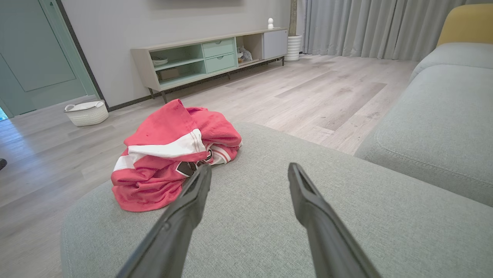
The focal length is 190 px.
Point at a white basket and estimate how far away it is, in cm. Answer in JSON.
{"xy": [87, 112], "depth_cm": 157.9}
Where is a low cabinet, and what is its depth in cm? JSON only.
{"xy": [207, 58], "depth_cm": 201.4}
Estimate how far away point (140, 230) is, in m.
0.29
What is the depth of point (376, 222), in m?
0.25
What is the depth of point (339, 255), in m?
0.06
